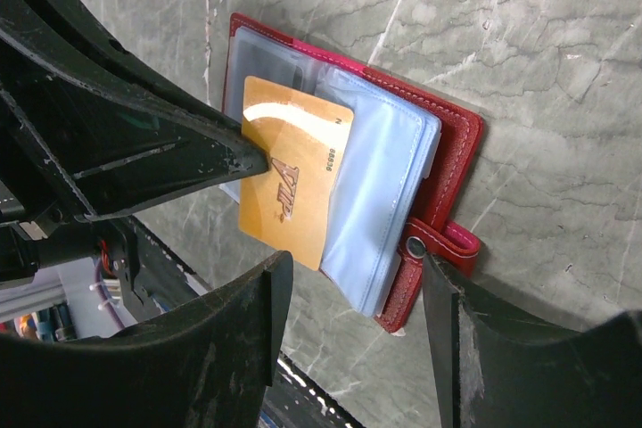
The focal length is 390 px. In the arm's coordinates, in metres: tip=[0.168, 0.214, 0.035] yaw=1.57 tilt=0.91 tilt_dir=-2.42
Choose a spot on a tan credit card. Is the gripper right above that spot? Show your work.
Tan credit card: at (297, 125)
Where the gripper would land: (380, 251)
Error right in the image ≈ -0.044 m
Error up in the image ≈ 0.050 m
Image right, in the arm's axes = (cos(yaw), sin(yaw)) = (cos(1.57), sin(1.57)) = (0.001, 1.000)
Image up, in the arm's axes = (-sin(yaw), cos(yaw)) = (-1.000, 0.001)
Move = error right × image right + error up × image up = -0.044 × (0.001, 1.000) + 0.050 × (-1.000, 0.001) = (-0.050, -0.044) m
New position = tip + move = (0.168, 0.214) + (-0.050, -0.044) = (0.118, 0.170) m
Length of the move = √((-0.050)² + (-0.044)²) = 0.067 m
Lined up (within 0.02 m)? 0.067 ≥ 0.02, so no
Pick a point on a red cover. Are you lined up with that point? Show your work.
Red cover: at (449, 241)
Where the gripper would land: (380, 251)
Error right in the image ≈ 0.026 m
Error up in the image ≈ 0.007 m
Image right, in the arm's axes = (cos(yaw), sin(yaw)) = (cos(1.57), sin(1.57)) = (0.001, 1.000)
Image up, in the arm's axes = (-sin(yaw), cos(yaw)) = (-1.000, 0.001)
Move = error right × image right + error up × image up = 0.026 × (0.001, 1.000) + 0.007 × (-1.000, 0.001) = (-0.007, 0.026) m
New position = tip + move = (0.168, 0.214) + (-0.007, 0.026) = (0.161, 0.240) m
Length of the move = √((-0.007)² + 0.026²) = 0.027 m
Lined up (within 0.02 m)? 0.027 ≥ 0.02, so no
